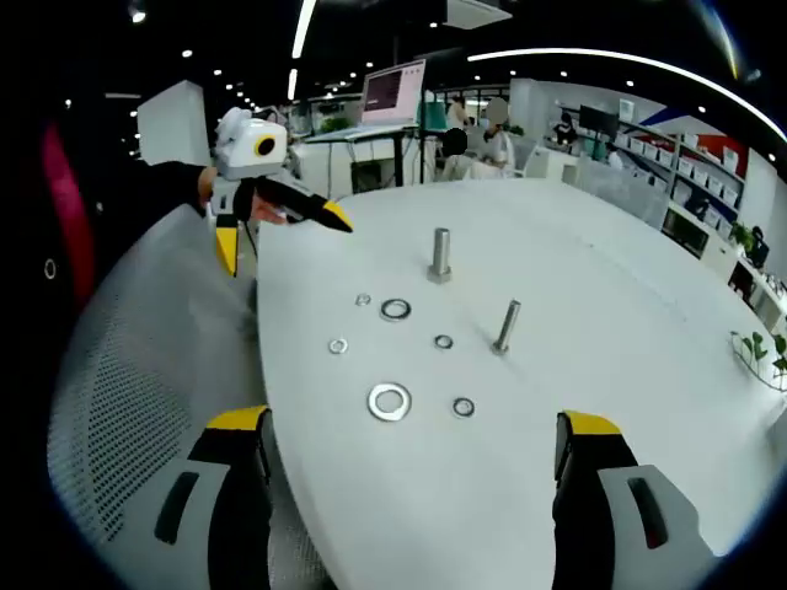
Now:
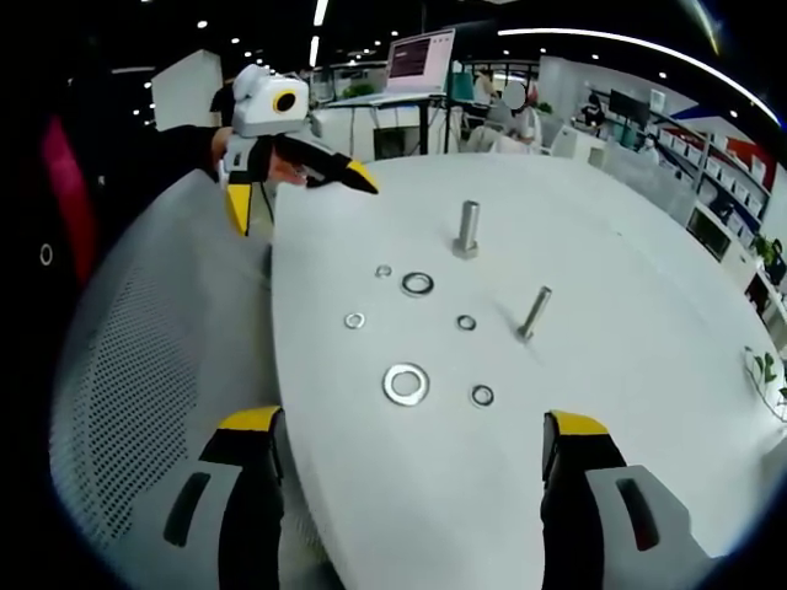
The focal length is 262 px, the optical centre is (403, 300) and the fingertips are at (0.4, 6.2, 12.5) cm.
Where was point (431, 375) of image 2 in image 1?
[412, 392]
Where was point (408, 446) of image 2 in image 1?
[394, 459]
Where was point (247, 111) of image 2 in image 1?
[231, 154]
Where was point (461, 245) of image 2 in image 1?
[435, 270]
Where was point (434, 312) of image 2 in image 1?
[412, 334]
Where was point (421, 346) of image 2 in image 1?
[401, 365]
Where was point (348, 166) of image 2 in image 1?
[324, 207]
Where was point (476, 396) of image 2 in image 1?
[457, 408]
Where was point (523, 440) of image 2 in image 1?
[507, 448]
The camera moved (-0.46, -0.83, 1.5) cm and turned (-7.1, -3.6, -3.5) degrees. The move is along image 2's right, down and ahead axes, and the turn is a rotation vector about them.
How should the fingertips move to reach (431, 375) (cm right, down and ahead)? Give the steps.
Match in image 1: (412, 392)
Lens distortion: too large to triangulate
Depth by eye ≈ 19.8 cm
Right of the camera ≈ 2.2 cm
Down from the camera ≈ 5.8 cm
Offset = (right, down, depth) − fingertips = (2.2, 5.8, 19.8) − (0.4, 6.2, 12.5) = (1.8, -0.4, 7.3) cm
Would closing now pinch that exact spot? no
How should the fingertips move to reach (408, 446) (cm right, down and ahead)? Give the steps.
Match in image 1: (394, 459)
Lens distortion: too large to triangulate
Depth by eye ≈ 16.0 cm
Right of the camera ≈ 0.4 cm
Down from the camera ≈ 10.0 cm
Offset = (right, down, depth) − fingertips = (0.4, 10.0, 16.0) − (0.4, 6.2, 12.5) = (0.0, 3.8, 3.5) cm
Would closing now pinch that exact spot? no
